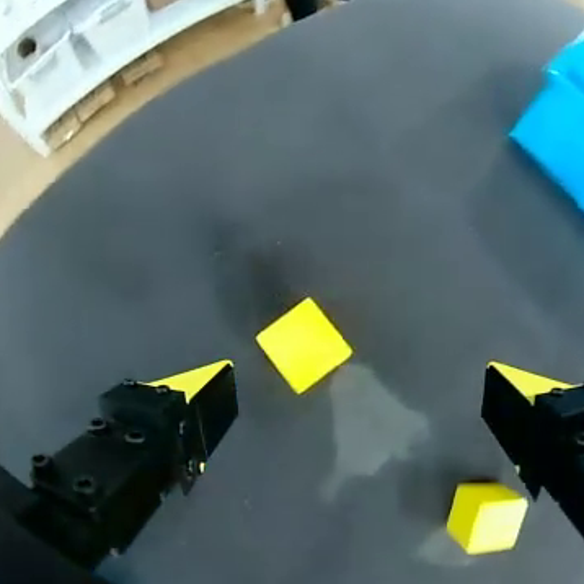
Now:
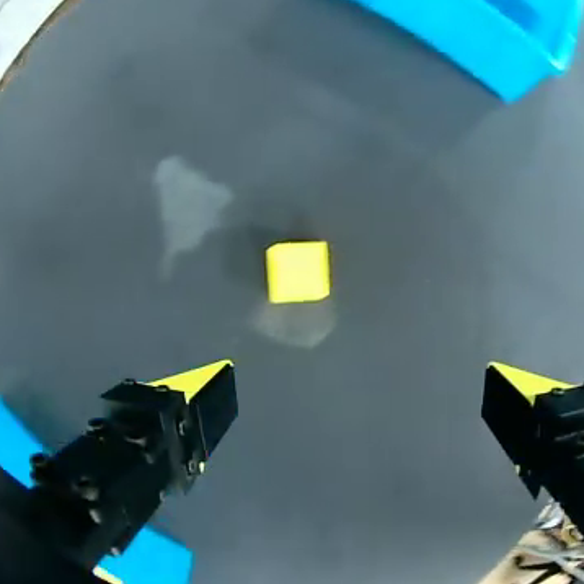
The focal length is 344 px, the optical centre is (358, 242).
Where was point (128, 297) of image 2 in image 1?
[261, 501]
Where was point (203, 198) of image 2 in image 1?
[389, 417]
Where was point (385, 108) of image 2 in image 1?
[581, 332]
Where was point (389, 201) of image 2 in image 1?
hidden
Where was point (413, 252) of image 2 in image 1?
hidden
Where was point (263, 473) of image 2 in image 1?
out of view
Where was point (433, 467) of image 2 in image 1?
out of view
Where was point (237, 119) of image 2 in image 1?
[444, 326]
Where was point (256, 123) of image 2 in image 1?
[465, 335]
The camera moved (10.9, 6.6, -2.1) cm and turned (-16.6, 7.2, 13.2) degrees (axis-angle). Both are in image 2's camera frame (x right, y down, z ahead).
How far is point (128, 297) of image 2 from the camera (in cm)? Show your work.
Match in image 1: (261, 501)
Lens distortion: too large to triangulate
Depth by eye ~ 18.7 cm
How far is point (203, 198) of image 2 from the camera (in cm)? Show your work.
Match in image 1: (389, 417)
Lens distortion: too large to triangulate
Depth by eye ~ 20.3 cm
